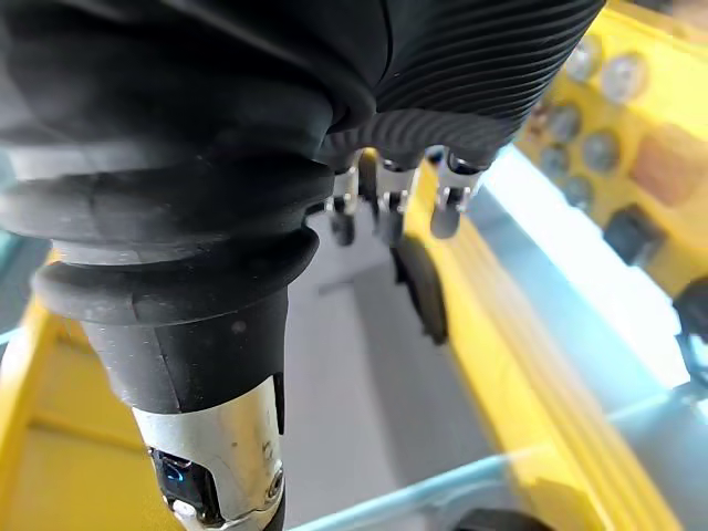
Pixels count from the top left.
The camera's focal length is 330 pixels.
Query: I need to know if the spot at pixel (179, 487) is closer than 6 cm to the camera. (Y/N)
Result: N
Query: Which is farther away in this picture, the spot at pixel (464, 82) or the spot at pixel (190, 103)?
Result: The spot at pixel (464, 82)
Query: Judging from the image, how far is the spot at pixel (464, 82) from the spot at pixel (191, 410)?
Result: 10.3 cm
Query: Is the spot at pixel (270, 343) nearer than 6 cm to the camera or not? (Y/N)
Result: N
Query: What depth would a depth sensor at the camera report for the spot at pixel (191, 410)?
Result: 8.3 cm
